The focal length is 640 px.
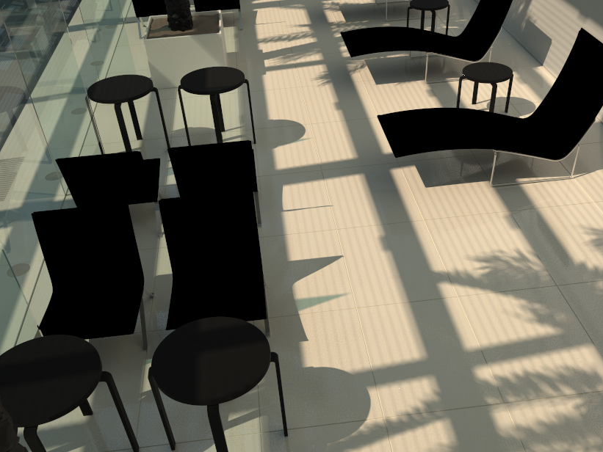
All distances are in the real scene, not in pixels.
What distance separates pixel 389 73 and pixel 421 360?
5.43 m

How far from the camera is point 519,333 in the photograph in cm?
469

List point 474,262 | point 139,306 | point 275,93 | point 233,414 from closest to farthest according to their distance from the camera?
point 233,414 → point 139,306 → point 474,262 → point 275,93

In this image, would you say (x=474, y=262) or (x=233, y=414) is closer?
(x=233, y=414)

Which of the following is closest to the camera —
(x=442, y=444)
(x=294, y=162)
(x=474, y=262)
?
(x=442, y=444)

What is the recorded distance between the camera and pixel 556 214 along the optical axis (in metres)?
5.98

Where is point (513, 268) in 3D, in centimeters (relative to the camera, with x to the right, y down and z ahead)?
(178, 36, 534)

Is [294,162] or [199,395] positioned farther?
[294,162]

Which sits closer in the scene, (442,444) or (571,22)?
(442,444)

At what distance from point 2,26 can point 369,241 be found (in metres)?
3.62

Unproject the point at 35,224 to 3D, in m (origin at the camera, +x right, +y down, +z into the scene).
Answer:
(-1.97, 0.00, 4.86)

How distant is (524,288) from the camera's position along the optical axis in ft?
16.8

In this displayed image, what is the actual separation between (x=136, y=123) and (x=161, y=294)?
300 centimetres

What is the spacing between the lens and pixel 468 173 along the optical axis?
22.0 ft

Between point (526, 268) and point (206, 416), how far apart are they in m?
2.91

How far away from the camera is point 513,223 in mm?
5902

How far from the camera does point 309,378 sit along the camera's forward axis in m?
4.44

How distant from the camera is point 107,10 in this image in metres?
8.67

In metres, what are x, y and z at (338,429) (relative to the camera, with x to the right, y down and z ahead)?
(0.24, 1.33, 4.04)

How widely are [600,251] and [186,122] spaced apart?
4.99 meters

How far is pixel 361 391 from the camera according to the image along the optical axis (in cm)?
431

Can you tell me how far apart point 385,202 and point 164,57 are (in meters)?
4.11

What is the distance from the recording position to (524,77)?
8.67 m
